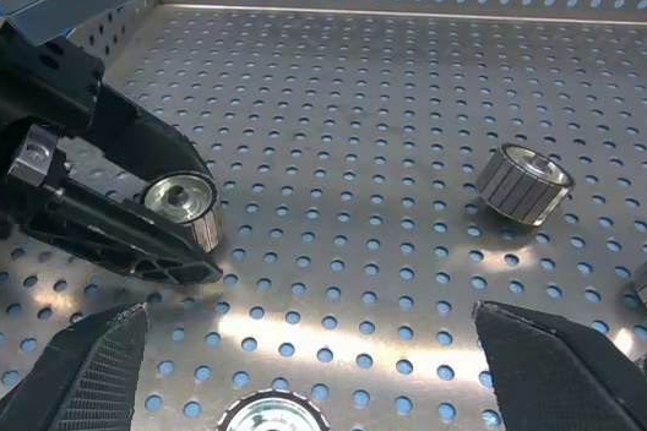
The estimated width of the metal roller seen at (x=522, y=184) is 3.6 cm.
